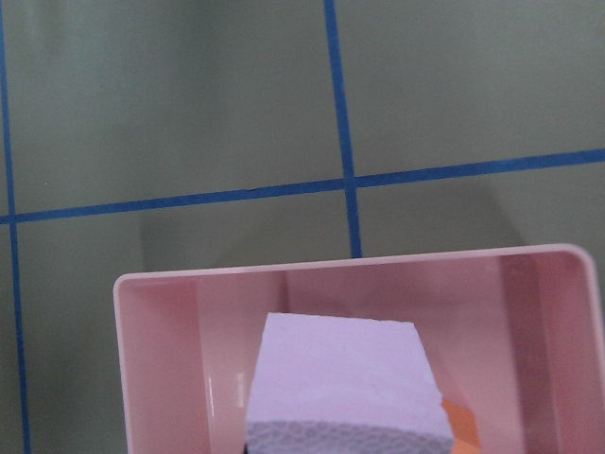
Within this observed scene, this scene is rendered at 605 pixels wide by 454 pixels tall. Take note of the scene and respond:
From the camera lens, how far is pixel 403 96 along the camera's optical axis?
1.215 ft

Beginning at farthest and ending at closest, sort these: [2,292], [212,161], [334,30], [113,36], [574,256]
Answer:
1. [2,292]
2. [113,36]
3. [212,161]
4. [334,30]
5. [574,256]

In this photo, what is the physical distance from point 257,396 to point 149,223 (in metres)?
0.305

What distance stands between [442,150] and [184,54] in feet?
0.883

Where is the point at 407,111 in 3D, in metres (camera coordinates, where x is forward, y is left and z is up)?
(0.369, -0.089, 0.097)

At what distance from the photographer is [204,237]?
43.2cm

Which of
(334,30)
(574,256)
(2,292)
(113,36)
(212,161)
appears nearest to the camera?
(574,256)

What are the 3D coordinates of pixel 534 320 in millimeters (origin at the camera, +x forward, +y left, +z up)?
(336, -179, -73)

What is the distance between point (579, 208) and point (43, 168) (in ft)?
1.758

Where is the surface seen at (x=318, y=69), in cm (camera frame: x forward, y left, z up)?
(39.4, -1.4, 14.1)

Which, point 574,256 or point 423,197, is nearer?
point 574,256

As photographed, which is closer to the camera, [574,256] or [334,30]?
[574,256]

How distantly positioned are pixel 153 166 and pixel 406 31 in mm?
275

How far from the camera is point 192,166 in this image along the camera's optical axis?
435 mm

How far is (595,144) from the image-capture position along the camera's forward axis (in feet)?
1.072

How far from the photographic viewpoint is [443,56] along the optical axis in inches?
14.17

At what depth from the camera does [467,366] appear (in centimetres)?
35.2

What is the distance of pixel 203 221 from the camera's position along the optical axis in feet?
1.417

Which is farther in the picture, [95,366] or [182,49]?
[95,366]

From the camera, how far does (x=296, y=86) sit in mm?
400

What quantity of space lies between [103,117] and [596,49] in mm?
458

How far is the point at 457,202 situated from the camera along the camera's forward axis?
0.358m

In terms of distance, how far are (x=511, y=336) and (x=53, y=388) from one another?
48.4 centimetres
